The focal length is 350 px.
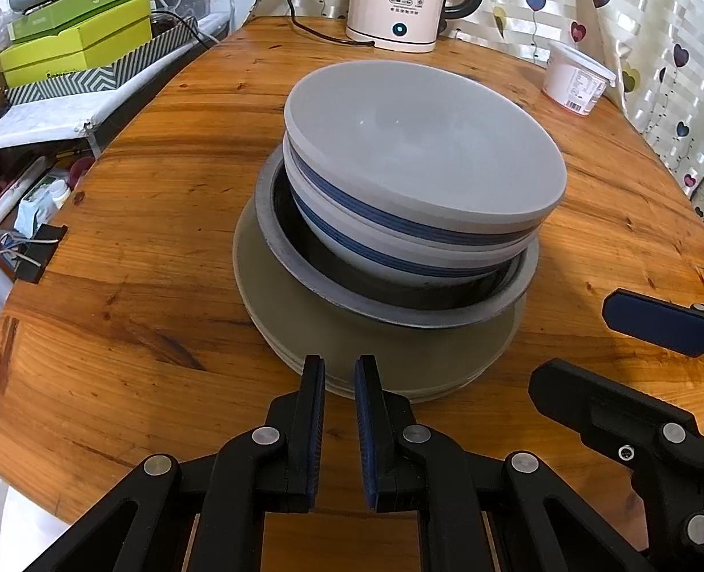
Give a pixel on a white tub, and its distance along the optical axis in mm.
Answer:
(575, 77), 362 mm

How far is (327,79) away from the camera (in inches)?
5.13

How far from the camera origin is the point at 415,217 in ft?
0.303

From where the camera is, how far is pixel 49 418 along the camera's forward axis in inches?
4.92

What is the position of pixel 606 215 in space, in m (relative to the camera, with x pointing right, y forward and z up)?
(0.246, 0.269, 0.066)

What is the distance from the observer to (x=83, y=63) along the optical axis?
11.01 inches

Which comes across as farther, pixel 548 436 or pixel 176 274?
pixel 176 274

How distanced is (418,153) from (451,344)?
8.2cm

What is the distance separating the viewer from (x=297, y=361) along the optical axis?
0.136 meters

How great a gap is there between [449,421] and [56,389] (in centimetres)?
20.9

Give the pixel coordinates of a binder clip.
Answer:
[35, 250]

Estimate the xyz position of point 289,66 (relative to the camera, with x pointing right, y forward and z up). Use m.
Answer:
(-0.071, 0.352, 0.260)

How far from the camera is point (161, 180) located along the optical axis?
0.742ft

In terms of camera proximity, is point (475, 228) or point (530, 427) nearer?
point (475, 228)

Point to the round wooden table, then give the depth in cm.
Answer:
(139,323), 16.5 cm

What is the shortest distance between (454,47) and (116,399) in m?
0.661

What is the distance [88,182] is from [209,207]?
12.7 cm

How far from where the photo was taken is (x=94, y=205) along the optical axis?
0.681 ft

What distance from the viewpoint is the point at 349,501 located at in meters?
0.132
